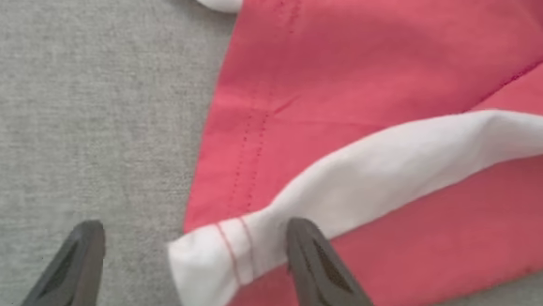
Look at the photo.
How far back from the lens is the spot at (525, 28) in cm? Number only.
17.0
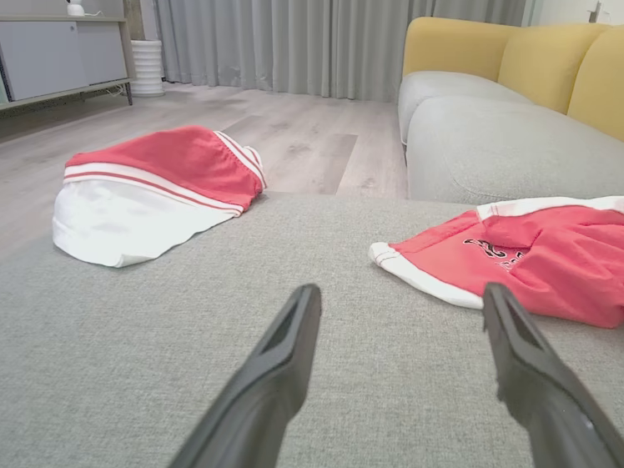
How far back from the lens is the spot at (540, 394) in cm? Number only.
6.6
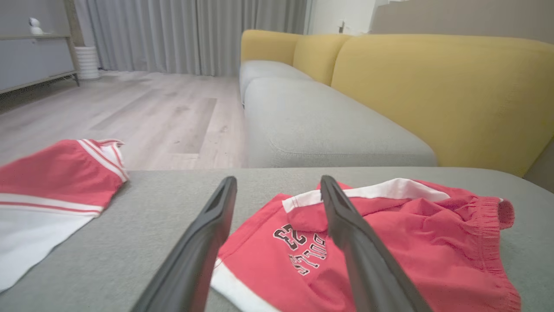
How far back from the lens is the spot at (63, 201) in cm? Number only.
25.2
